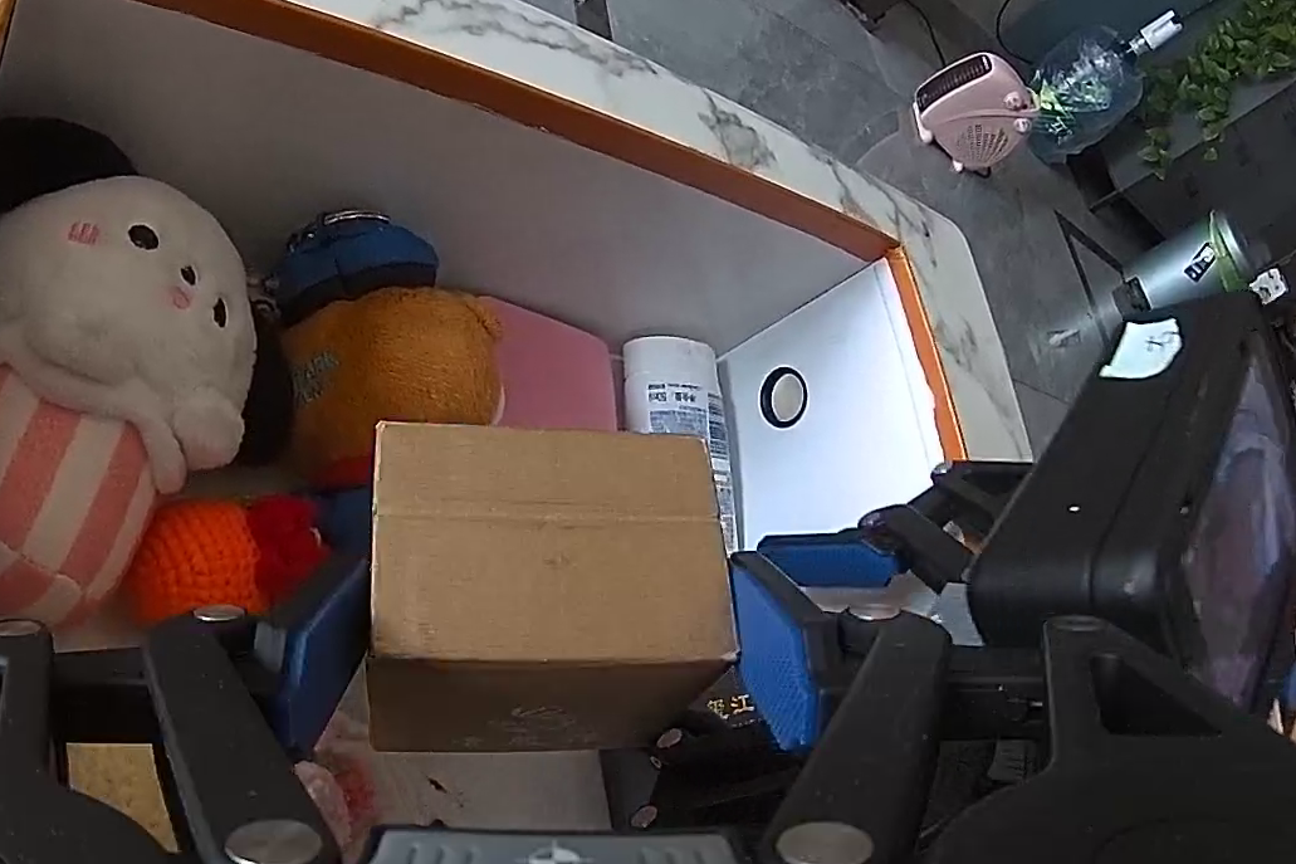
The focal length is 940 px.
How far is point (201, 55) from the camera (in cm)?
19.7
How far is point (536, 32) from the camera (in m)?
0.45
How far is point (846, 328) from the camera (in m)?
0.33
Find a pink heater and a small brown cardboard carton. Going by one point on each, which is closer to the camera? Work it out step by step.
Pink heater: at (972, 111), depth ≈ 173.0 cm
Small brown cardboard carton: at (552, 587), depth ≈ 13.1 cm
Depths: 13.1 < 173.0
Answer: small brown cardboard carton
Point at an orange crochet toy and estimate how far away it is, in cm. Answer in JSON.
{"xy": [204, 553], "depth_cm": 20.5}
